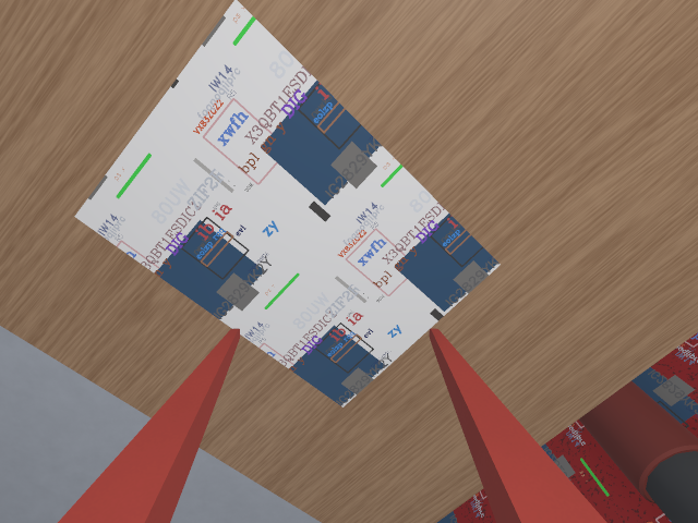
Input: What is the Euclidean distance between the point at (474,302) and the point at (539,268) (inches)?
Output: 2.6 inches
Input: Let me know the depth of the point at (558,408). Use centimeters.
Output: 42.4 centimeters
